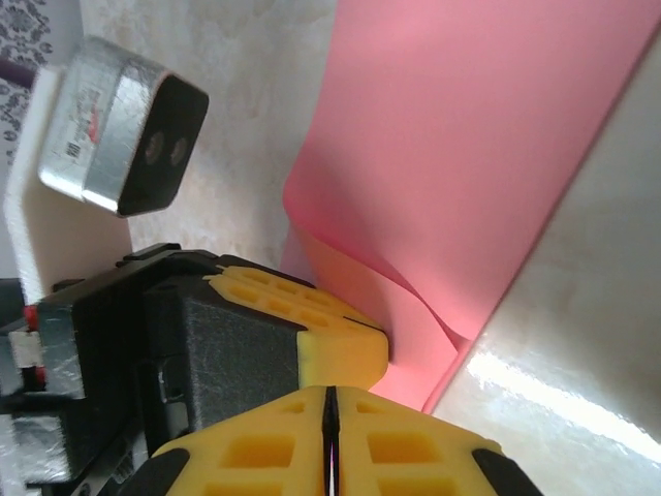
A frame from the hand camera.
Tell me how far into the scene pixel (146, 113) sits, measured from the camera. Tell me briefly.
4.3 inches or so.
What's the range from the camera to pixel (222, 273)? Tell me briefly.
Approximately 5.7 inches.
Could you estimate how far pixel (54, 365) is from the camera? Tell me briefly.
3.7 inches, roughly.
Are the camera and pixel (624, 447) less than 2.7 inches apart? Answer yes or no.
No.
